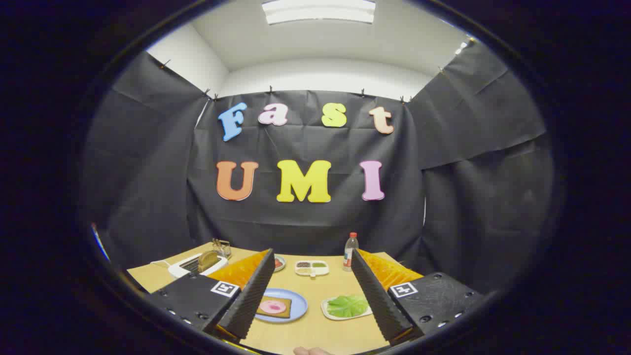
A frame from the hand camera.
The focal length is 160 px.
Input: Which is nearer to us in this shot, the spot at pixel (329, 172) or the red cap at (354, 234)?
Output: red cap at (354, 234)
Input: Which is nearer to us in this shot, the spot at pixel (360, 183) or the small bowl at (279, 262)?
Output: small bowl at (279, 262)
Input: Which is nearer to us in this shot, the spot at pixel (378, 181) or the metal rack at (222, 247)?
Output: metal rack at (222, 247)
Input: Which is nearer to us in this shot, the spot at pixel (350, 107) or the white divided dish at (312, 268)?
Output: white divided dish at (312, 268)
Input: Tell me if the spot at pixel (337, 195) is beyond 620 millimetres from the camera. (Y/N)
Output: Y
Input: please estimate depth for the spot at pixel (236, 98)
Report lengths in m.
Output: 1.092
